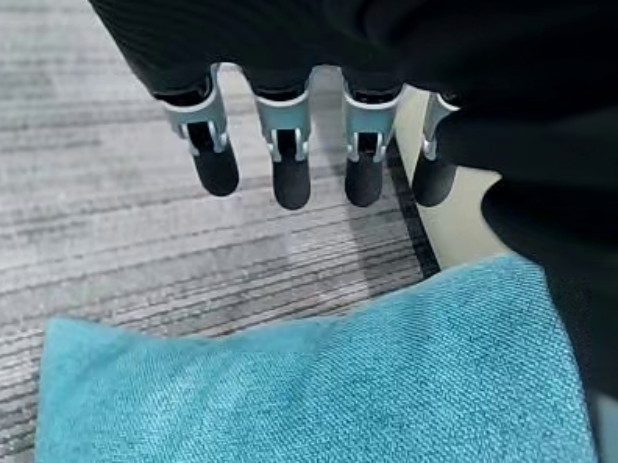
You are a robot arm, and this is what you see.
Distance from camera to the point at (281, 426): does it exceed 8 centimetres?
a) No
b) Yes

b) Yes

